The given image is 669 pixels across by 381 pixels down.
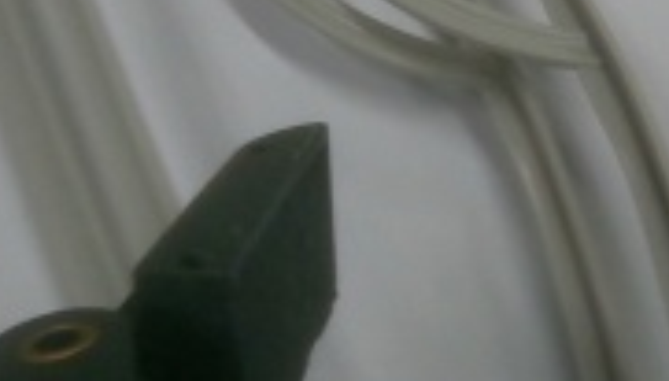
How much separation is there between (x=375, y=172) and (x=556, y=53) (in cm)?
4.6

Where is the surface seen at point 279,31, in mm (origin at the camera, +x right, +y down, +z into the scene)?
(-12, -36, 187)

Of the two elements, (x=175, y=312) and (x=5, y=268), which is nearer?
(x=175, y=312)

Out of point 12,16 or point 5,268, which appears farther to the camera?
point 12,16

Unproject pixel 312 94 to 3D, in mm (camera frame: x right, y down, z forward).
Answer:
(-4, -21, 179)

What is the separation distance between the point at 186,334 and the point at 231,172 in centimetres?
2.4

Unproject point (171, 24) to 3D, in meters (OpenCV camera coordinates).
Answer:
(-0.036, -0.038, 0.190)

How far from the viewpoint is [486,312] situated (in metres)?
0.156

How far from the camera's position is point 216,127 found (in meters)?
0.178

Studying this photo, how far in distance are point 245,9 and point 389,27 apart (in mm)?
35

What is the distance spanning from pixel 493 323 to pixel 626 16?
0.082 meters

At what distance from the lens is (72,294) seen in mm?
165

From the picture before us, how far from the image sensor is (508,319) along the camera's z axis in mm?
155

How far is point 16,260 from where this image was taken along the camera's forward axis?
16.9cm

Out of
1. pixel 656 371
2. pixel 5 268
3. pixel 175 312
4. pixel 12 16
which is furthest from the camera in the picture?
pixel 12 16

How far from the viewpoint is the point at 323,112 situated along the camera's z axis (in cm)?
17.7

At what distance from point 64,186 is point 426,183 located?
7.3 centimetres

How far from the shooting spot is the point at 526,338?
15.3 centimetres

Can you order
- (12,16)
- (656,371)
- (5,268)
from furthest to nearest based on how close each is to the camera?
(12,16)
(5,268)
(656,371)

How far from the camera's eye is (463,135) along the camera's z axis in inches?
6.77

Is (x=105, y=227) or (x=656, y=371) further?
(x=105, y=227)

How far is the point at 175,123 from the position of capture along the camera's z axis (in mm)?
179

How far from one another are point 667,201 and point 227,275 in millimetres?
118
